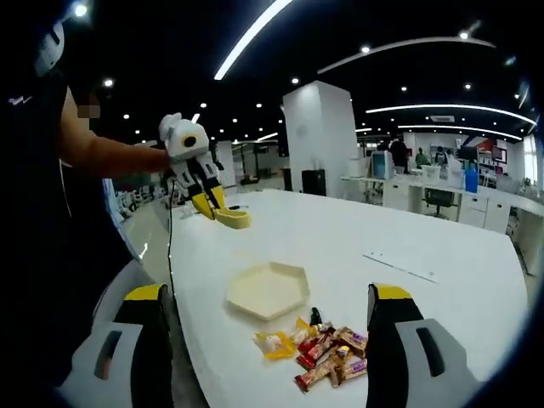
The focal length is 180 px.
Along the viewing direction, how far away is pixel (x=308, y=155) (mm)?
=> ~3186 millimeters
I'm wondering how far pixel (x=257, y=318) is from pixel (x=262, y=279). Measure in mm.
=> ~144 millimeters
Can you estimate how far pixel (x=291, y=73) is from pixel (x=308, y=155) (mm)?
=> ~1620 millimeters
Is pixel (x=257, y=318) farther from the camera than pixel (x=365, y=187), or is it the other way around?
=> pixel (x=365, y=187)
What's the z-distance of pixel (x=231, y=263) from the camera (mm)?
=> ~599 millimeters
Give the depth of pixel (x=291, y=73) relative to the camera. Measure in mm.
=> ~2596 millimeters
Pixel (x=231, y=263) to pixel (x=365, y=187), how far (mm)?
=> ~3165 millimeters
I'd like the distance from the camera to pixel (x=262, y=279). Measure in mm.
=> ~487 millimeters
